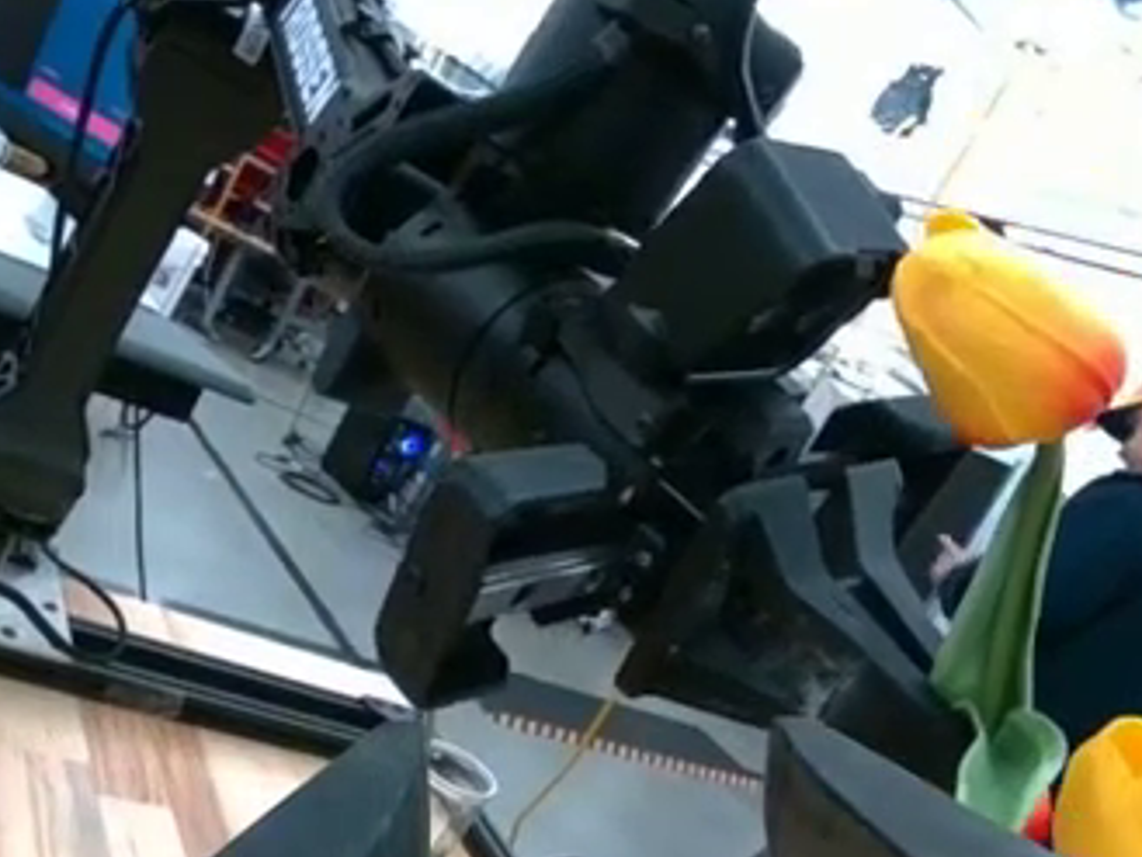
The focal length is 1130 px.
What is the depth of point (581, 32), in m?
0.287
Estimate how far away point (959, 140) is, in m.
4.380
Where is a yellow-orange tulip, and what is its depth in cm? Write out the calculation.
Pixel: (959, 300)
Endpoints: (895, 267), (1087, 422)
Size in pixels = √((1087 − 895)² + (422 − 267)²) = 247 px
Physical size ≈ 4.9 cm
Distance from the camera = focal length × physical size ÷ size in pixels = 1130 × 4.9 ÷ 247 = 22.4 cm
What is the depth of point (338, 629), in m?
3.822
